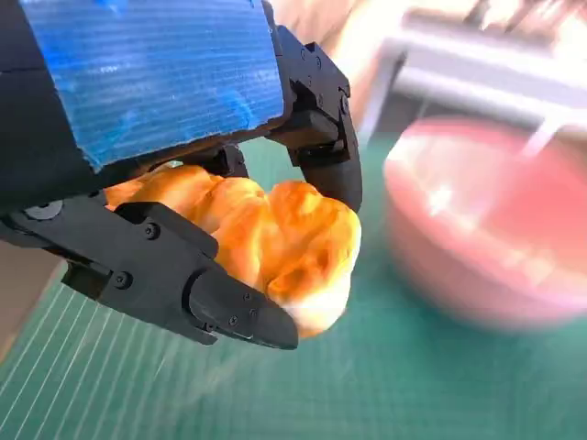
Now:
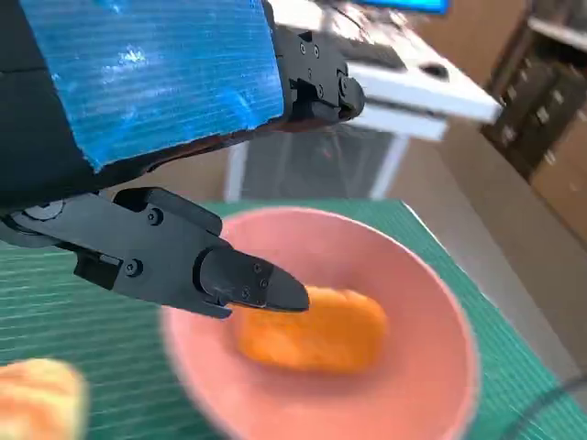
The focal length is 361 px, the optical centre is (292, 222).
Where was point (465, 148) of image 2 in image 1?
out of view
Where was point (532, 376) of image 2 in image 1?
out of view
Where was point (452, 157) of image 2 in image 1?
out of view
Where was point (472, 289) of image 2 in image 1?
out of view
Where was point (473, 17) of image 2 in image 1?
out of view
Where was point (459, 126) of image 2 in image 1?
out of view
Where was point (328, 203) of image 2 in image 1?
hidden
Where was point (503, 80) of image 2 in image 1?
out of view
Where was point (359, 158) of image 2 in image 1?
hidden
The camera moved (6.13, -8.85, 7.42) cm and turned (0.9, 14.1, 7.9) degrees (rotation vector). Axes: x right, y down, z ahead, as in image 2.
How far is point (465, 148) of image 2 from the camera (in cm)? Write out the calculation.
Match in image 1: out of view, so can't triangulate
Depth by eye ≈ 280.0 cm
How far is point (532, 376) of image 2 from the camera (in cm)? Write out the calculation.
Match in image 1: out of view, so can't triangulate
Depth by eye ≈ 34.1 cm
